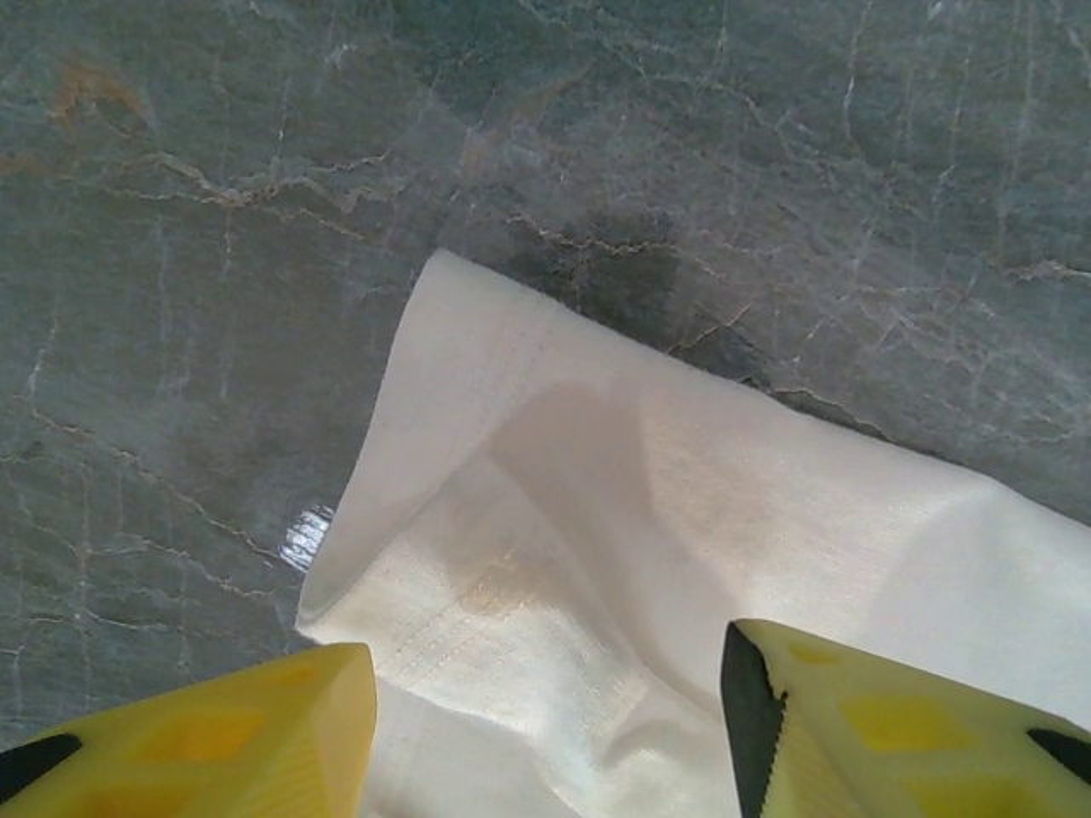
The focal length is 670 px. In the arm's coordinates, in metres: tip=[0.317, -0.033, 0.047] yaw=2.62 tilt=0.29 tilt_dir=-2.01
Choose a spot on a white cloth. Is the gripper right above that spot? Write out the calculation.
White cloth: at (566, 503)
Where the gripper would land: (548, 616)
Error right in the picture ≈ 0.004 m
Error up in the picture ≈ 0.016 m
Picture right, in the arm's axes = (cos(yaw), sin(yaw)) = (cos(2.62), sin(2.62)) = (-0.867, 0.498)
Picture up, in the arm's axes = (-sin(yaw), cos(yaw)) = (-0.498, -0.867)
Move = error right × picture right + error up × picture up = 0.004 × (-0.867, 0.498) + 0.016 × (-0.498, -0.867) = (-0.011, -0.012) m
Goal = tip + move = (0.317, -0.033) + (-0.011, -0.012) = (0.306, -0.045) m
Length of the move = √((-0.011)² + (-0.012)²) = 0.016 m
Lined up (within 0.02 m)? 0.016 < 0.02, so yes
